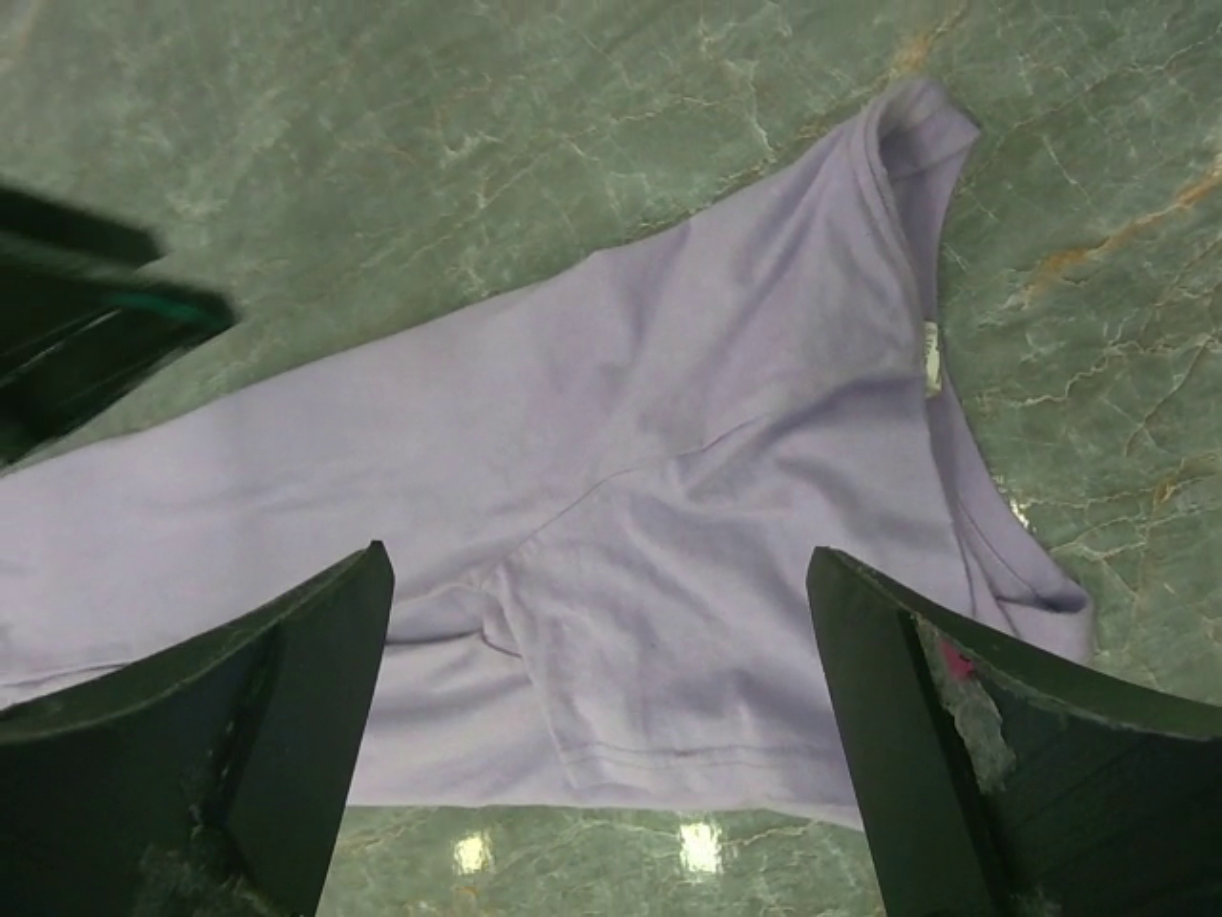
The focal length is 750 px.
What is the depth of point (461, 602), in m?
0.362
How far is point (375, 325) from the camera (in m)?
0.388
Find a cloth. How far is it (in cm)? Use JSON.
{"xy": [600, 463], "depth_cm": 32.9}
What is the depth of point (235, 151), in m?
0.427
